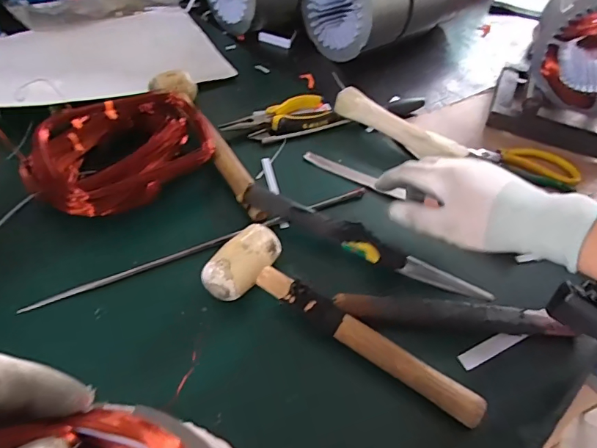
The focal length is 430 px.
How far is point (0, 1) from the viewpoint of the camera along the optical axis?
664 millimetres

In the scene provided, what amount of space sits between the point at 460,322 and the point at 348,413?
0.131 m

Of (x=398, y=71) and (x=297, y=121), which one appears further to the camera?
(x=398, y=71)

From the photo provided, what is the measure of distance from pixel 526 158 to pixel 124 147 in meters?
0.522

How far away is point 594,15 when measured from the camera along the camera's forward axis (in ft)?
1.788

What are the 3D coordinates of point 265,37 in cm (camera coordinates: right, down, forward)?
(-5.8, -32.5, 75.5)

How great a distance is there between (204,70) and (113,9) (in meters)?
0.226

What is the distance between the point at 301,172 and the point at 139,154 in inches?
7.35

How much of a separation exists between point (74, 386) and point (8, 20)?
2.340 feet

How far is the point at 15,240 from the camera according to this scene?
43.2 cm

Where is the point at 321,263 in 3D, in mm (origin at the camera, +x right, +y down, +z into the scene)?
(25, 43, 478)

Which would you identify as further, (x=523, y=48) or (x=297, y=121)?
(x=523, y=48)

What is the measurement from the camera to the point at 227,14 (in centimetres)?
73.8

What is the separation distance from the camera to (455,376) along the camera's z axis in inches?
15.08

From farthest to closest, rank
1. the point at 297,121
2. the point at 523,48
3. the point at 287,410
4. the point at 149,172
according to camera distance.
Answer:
the point at 523,48, the point at 297,121, the point at 149,172, the point at 287,410

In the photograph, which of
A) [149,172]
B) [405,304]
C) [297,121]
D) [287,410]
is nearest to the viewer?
[287,410]

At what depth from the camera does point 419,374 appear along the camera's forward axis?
0.353 m

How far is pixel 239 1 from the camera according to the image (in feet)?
2.272

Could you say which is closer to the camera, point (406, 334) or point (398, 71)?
point (406, 334)

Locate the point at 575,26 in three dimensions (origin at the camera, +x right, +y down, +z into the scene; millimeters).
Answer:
(353, -252, 554)

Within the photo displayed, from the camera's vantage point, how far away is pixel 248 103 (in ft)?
2.227

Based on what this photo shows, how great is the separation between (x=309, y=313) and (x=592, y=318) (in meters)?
0.224

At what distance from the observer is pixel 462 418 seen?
34.1cm
